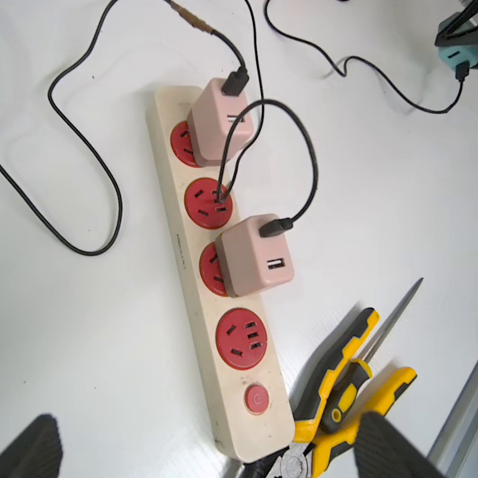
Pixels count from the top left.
Question: What distance is there between the power strip at x=260, y=435 and the empty socket at x=243, y=340? Answer in inches. No need to be exact. Write numbers in words.
Answer: two inches

Question: Give me the depth of the empty socket at x=243, y=340. Answer in inches. No need to be exact. Write numbers in words.
Answer: ten inches

Question: depth from camera for the small red button at x=257, y=401
Answer in inches. No need to be exact. Write numbers in words.
Answer: nine inches

Question: Does a 0.63 inches opening suffice to grasp the empty socket at x=243, y=340 across its width? Write 1 for yes and 0 for no.
Answer: 0

